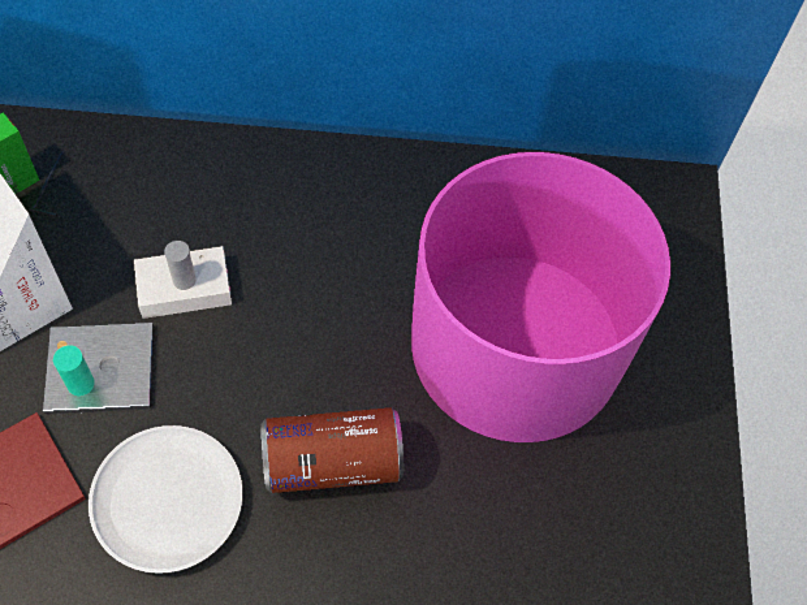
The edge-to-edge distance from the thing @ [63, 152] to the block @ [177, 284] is 11.4 centimeters.
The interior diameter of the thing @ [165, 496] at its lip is 13.0 centimeters.
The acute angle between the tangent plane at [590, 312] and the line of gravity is 90°.
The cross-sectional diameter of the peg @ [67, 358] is 2.6 centimeters.
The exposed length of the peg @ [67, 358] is 5.3 centimeters.
